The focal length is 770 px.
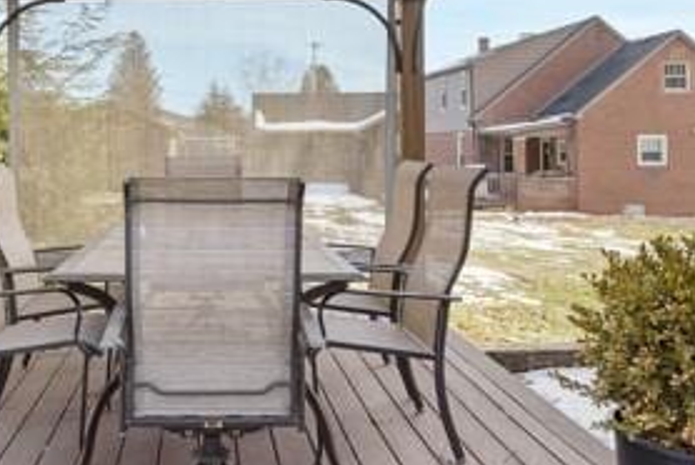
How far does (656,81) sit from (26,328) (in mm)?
18206

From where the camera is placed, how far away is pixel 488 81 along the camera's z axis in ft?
73.1

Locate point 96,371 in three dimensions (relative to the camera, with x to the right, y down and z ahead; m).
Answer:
(-1.38, 0.76, 4.15)

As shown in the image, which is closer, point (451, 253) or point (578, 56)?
point (451, 253)

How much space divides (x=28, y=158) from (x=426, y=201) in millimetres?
3531

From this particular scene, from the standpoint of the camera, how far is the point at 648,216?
17453mm

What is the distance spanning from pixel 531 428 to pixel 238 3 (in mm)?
3586

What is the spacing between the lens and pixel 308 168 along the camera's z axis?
6057 millimetres

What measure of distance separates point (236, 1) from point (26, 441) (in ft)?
11.9

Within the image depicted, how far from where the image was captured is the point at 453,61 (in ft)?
74.2

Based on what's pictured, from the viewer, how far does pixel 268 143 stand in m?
5.90

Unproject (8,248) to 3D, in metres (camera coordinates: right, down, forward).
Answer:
(-1.70, 0.09, 3.66)

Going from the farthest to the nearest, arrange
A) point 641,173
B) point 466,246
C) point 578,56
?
point 578,56 > point 641,173 > point 466,246

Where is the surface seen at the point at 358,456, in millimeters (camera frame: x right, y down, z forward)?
(20, 850, 3141)

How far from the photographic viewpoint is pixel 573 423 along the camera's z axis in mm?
3671

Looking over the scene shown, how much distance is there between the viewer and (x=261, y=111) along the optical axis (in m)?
5.89

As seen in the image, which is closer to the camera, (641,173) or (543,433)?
(543,433)

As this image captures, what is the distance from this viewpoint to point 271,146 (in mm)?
5915

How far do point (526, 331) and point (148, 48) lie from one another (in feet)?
13.2

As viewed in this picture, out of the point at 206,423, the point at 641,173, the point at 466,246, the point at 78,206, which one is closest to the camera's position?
the point at 206,423

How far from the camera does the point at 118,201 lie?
5.65 meters

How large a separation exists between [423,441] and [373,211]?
128 inches

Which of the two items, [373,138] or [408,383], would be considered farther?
[373,138]
